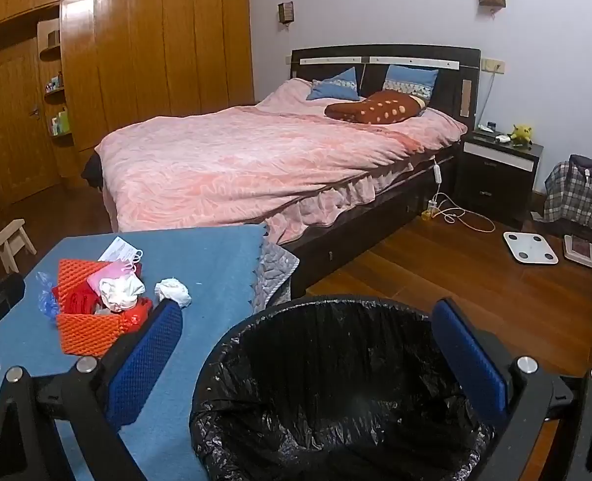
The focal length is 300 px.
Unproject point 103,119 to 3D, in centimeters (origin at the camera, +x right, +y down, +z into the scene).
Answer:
(-201.6, -120.0, 248.0)

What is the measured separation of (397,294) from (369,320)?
31.18 inches

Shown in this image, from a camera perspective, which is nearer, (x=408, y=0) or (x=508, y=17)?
(x=508, y=17)

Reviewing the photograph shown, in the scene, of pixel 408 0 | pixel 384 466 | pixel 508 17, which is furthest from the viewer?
pixel 408 0

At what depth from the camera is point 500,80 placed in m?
1.415

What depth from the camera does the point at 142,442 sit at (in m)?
0.255

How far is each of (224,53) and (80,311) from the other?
11.649 ft

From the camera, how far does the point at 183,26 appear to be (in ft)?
8.351

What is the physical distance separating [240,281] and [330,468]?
348 mm

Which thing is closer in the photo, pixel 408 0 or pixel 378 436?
pixel 378 436

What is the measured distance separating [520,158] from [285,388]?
1629 millimetres

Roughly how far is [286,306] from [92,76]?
3196 millimetres

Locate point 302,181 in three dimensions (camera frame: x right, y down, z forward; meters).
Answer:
(0.023, -0.202, 1.023)

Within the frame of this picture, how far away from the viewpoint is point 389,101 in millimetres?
1604

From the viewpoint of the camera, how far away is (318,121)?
157.3 cm

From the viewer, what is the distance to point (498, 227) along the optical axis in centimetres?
147.3

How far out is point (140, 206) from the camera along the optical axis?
30.72 inches

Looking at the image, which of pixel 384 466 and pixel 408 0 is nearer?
pixel 384 466

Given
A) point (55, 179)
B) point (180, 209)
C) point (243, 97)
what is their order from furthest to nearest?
1. point (243, 97)
2. point (55, 179)
3. point (180, 209)

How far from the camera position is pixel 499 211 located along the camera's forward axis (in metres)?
1.490

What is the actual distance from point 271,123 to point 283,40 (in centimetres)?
184.9

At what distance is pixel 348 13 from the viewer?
2.035 metres

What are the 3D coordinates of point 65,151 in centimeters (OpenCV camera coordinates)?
(-252.1, -89.7, 246.6)
